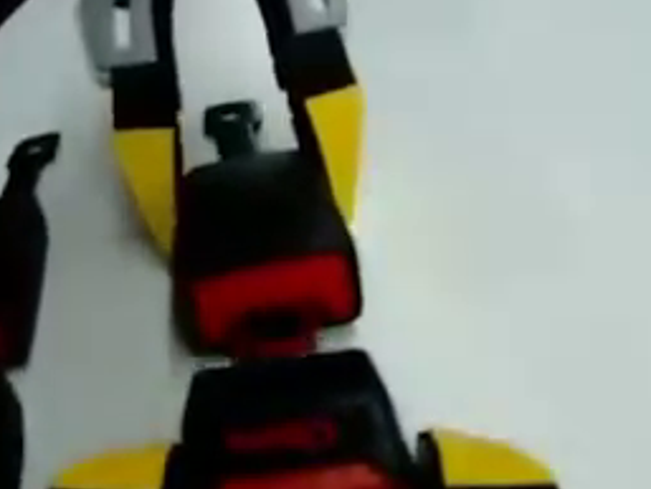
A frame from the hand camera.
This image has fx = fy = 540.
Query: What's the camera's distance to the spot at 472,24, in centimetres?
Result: 34.9 centimetres.
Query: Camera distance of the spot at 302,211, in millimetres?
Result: I'd say 154 millimetres.
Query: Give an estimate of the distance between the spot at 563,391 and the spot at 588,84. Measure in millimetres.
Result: It's about 209 millimetres.
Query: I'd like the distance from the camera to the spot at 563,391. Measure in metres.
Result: Estimated at 0.140 metres.
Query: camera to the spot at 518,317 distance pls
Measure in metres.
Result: Close to 0.161 metres.
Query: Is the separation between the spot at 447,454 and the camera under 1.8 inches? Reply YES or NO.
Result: NO
